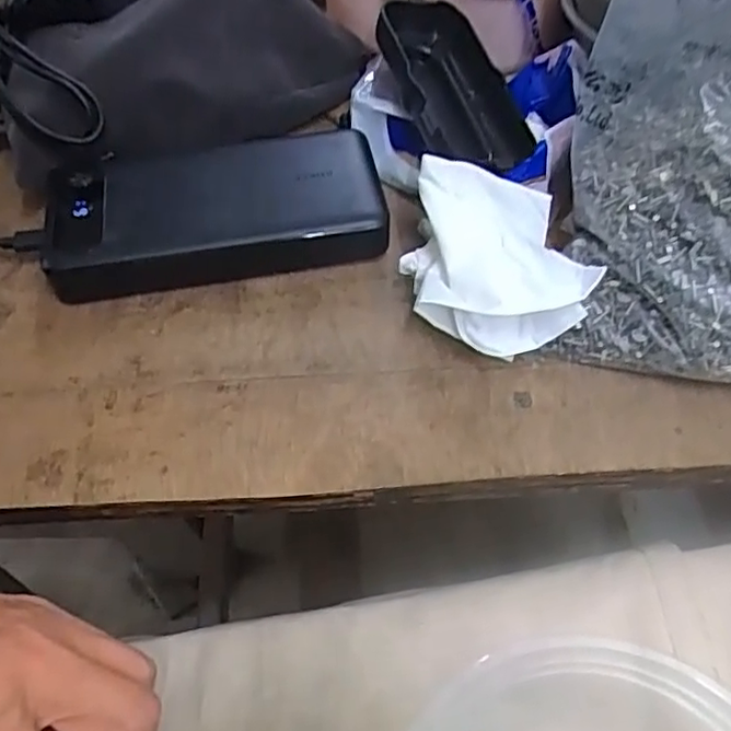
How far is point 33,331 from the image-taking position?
1.036 feet

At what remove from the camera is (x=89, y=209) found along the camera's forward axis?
1.063 feet

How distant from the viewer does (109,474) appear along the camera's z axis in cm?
27.4

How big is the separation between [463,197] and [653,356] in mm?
102

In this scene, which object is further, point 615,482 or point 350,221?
point 350,221

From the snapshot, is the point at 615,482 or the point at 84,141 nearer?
the point at 615,482

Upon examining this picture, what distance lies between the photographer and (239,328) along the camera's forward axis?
31.6cm

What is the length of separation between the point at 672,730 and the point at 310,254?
23.8cm

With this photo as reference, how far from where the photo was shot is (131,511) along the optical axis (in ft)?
0.895

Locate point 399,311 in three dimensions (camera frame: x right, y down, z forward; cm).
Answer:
(1.6, -2.5, 32.3)

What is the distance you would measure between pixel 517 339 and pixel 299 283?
105 millimetres

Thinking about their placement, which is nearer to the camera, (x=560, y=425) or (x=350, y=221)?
(x=560, y=425)

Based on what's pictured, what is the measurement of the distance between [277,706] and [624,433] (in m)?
0.169

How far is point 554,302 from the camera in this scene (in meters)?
0.278

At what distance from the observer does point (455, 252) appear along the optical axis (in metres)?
0.291

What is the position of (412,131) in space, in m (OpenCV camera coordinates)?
(0.024, -0.122, 0.368)

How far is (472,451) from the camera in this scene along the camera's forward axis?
0.282 metres

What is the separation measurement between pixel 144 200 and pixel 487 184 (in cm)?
15.6

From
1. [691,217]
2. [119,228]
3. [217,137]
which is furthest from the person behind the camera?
[217,137]

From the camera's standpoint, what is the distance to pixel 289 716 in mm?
247

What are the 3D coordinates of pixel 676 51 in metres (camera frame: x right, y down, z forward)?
(0.126, -0.127, 0.285)

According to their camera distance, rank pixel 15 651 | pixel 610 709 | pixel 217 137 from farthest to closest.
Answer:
pixel 217 137
pixel 610 709
pixel 15 651

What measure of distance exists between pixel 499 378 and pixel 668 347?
6.8 cm
